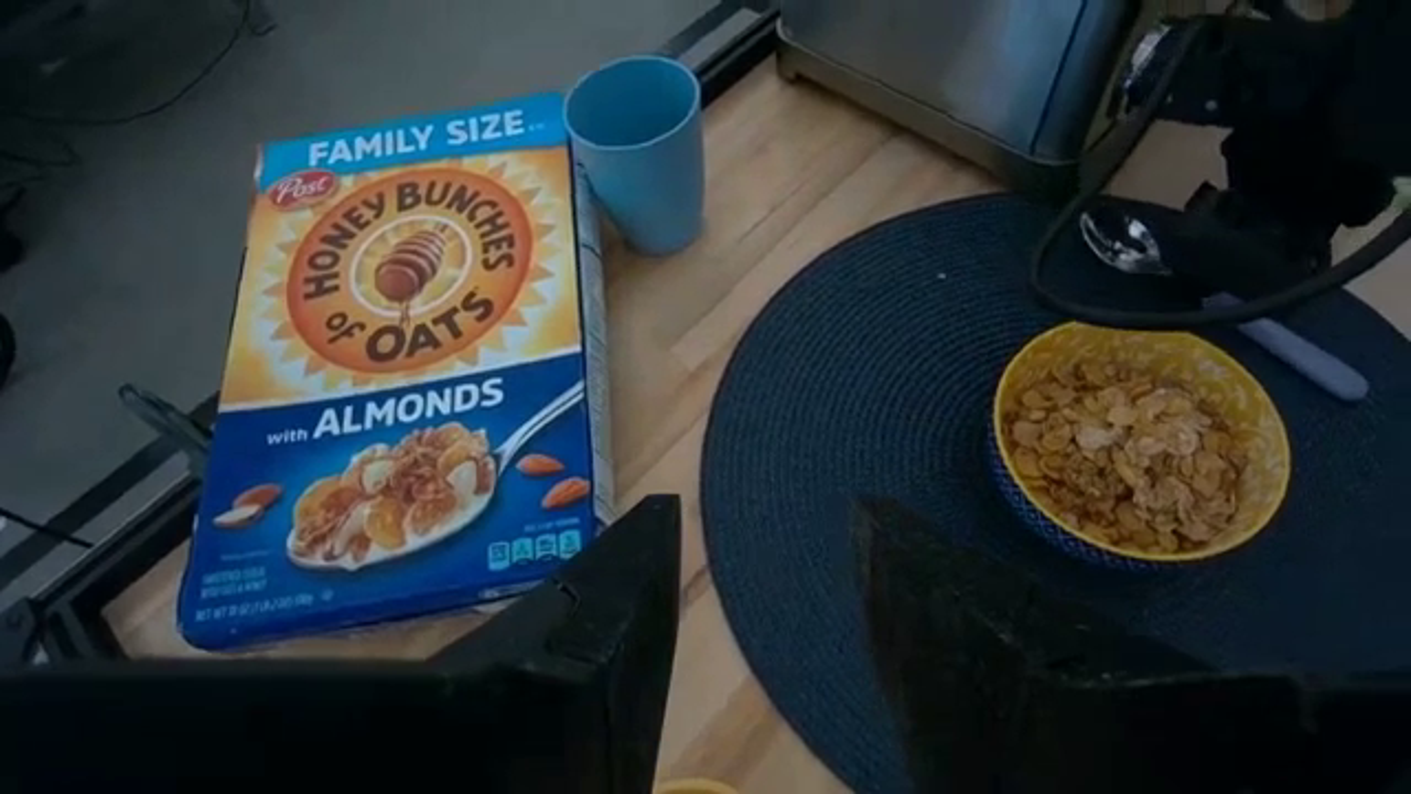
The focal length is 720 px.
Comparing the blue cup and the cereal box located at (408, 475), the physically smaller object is the blue cup.
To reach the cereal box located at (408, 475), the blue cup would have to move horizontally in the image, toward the left.
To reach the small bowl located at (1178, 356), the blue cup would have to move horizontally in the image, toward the right.
